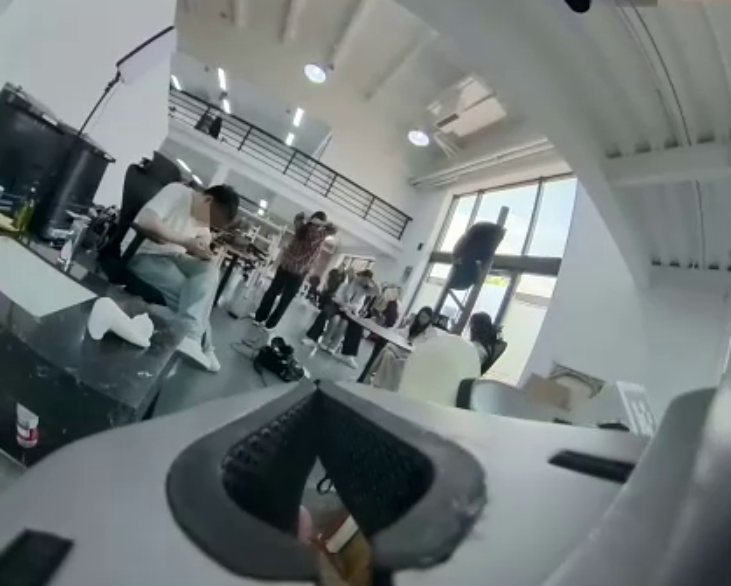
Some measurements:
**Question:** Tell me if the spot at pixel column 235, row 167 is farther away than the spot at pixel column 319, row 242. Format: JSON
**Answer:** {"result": true}

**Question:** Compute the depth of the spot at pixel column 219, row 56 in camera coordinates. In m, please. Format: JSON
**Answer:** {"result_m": 4.5}

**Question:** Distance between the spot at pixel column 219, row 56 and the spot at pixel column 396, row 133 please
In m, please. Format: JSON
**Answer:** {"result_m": 5.4}

